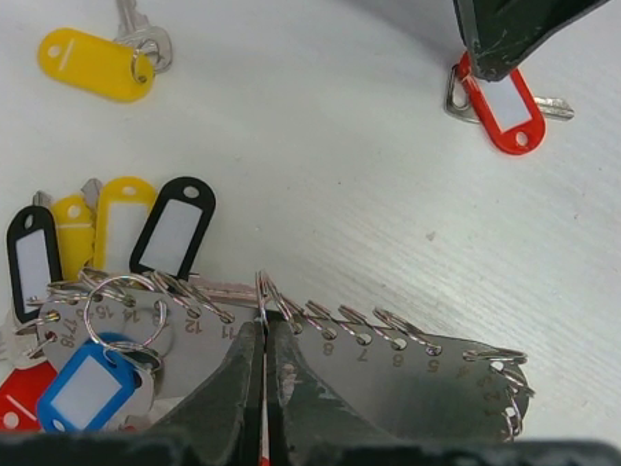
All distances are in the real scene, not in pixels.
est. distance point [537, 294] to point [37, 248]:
192 millimetres
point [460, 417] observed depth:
157 millimetres
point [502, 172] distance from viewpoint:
221 millimetres
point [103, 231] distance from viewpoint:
200 millimetres
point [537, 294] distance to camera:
212 millimetres
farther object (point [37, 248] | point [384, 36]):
point [384, 36]
